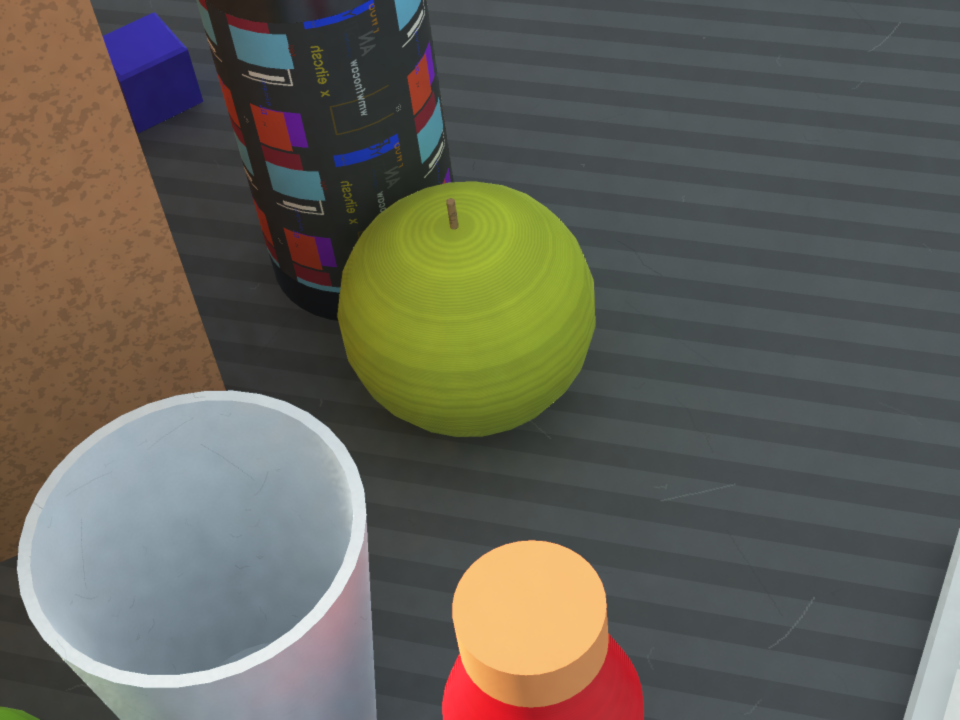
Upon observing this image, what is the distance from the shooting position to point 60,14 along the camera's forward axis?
36.9 centimetres

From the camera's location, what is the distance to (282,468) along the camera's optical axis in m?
0.41

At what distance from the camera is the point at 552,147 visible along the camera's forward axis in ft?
1.92

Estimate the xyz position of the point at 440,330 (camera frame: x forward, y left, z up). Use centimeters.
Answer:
(45.5, 1.1, 0.8)

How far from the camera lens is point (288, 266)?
0.53 meters

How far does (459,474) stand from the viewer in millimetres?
498

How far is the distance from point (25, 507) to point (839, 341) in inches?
10.14

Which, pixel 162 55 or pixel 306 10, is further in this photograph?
pixel 162 55

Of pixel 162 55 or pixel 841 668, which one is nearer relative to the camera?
pixel 841 668

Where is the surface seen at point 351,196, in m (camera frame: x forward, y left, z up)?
(0.496, 0.039, 0.050)

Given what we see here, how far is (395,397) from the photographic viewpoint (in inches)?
18.62

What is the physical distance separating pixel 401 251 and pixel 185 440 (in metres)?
0.09

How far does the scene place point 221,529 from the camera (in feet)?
1.40

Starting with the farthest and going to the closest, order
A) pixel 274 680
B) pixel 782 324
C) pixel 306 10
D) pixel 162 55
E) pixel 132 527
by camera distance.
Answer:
pixel 162 55
pixel 782 324
pixel 306 10
pixel 132 527
pixel 274 680

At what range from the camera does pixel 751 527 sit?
0.47 m

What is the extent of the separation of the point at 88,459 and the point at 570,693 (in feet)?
0.47

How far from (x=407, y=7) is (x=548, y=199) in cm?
12.5
